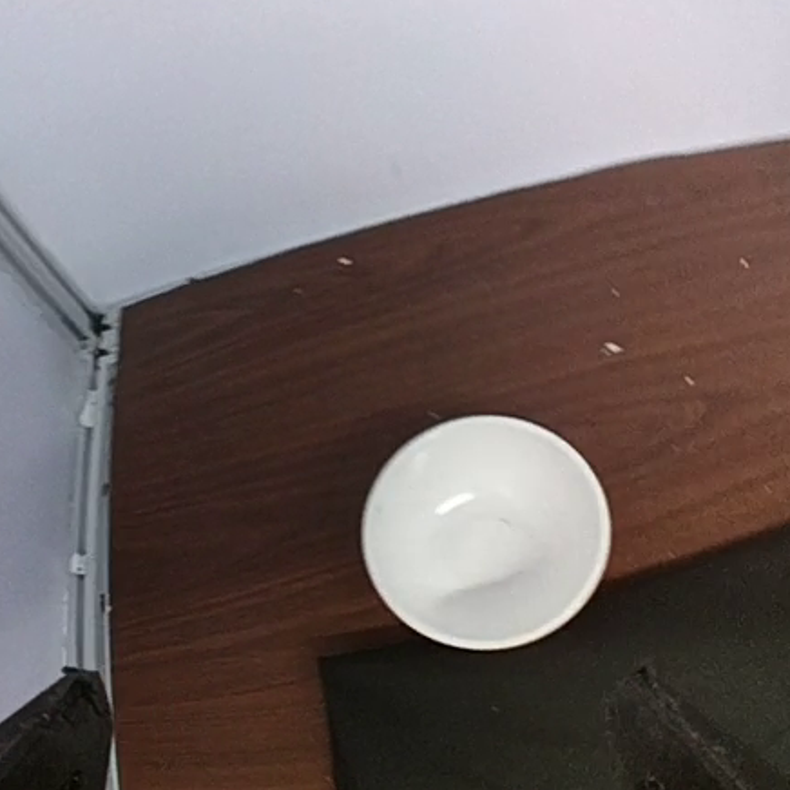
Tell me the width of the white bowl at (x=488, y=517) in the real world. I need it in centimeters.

~11.7 centimeters

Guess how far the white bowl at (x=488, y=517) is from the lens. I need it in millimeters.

~322 millimeters

